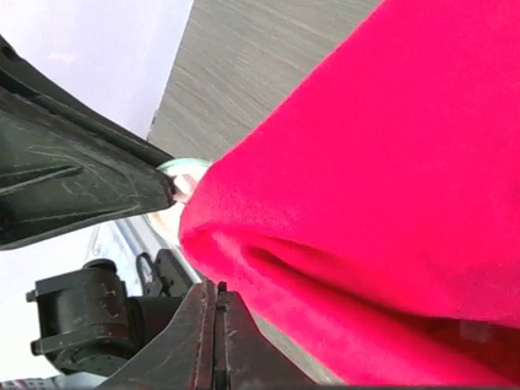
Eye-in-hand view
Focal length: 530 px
fingers to the red garment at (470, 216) how far
Use cm. It's 10.4 cm.
